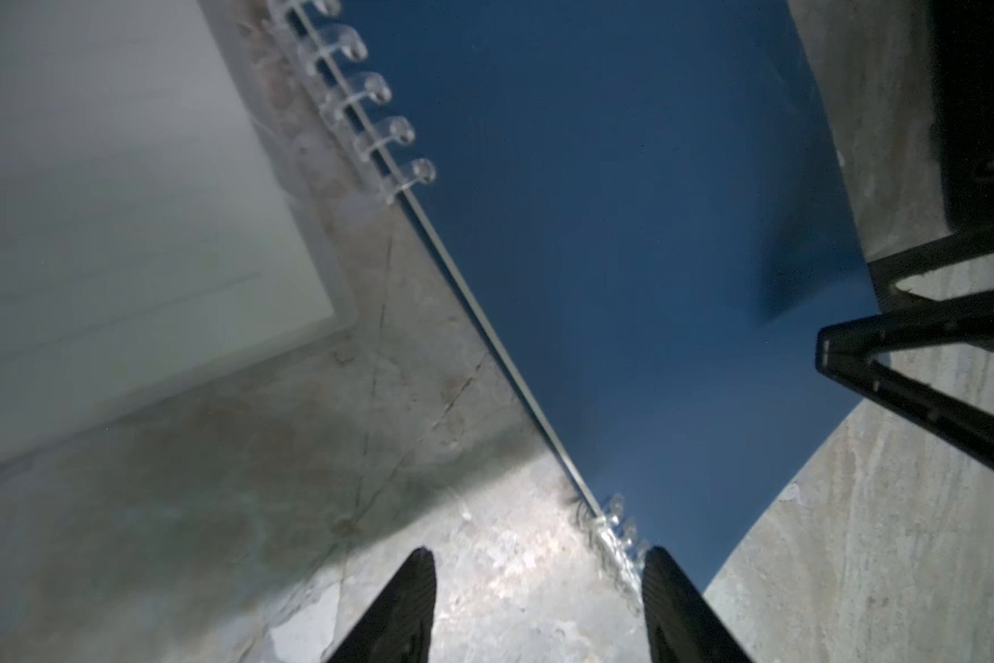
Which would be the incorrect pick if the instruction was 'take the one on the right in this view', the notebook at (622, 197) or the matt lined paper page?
the matt lined paper page

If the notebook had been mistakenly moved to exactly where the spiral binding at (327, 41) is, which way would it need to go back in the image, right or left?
right

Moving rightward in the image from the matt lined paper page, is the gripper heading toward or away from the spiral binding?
toward

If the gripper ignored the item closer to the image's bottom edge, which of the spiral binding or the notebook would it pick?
the spiral binding

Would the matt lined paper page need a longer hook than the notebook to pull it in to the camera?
no

